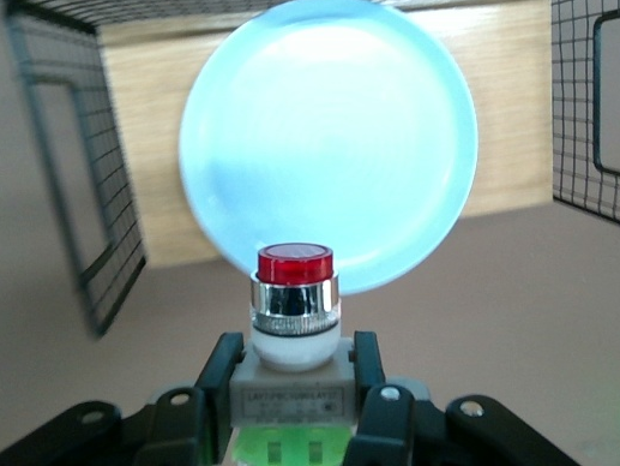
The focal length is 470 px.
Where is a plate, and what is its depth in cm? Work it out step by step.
Location: (330, 132)
Endpoints: (183, 110), (474, 171)
Apparent size = sqrt((474 - 183)**2 + (171 - 110)**2) = 297 px
Physical size ~ 18.3 cm
Depth = focal length * physical size / apparent size = 470 * 18.3 / 297 = 29.0 cm
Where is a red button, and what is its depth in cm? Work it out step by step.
Location: (284, 264)
Endpoints: (258, 264), (332, 264)
Apparent size = 332 - 258 = 74 px
Physical size ~ 2.3 cm
Depth = focal length * physical size / apparent size = 470 * 2.3 / 74 = 14.6 cm
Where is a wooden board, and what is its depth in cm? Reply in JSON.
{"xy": [495, 30], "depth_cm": 29.7}
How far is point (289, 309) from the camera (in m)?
0.135
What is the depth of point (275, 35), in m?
0.270
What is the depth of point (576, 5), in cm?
46.5
